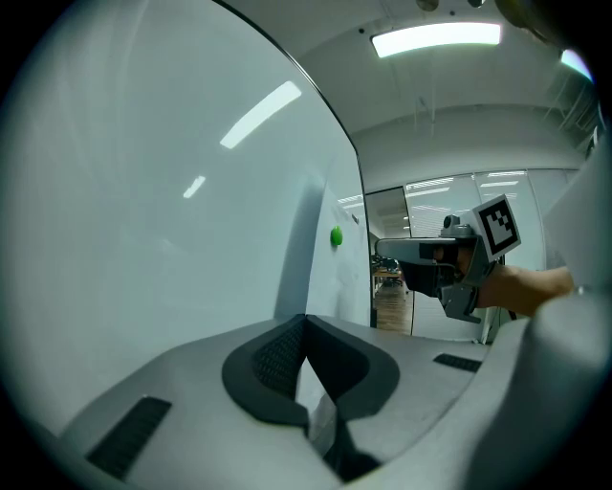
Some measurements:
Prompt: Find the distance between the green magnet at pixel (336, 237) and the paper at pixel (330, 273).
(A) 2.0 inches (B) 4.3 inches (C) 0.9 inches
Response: A

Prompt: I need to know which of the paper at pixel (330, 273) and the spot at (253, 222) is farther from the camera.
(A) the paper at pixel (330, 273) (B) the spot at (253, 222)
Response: A

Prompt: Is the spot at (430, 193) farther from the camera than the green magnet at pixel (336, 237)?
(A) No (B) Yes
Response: B

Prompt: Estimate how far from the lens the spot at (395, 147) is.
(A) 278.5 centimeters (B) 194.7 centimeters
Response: B

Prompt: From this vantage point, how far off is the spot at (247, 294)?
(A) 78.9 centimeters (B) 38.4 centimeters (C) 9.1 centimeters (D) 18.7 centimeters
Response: C

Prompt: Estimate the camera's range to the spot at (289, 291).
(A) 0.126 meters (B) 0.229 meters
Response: A

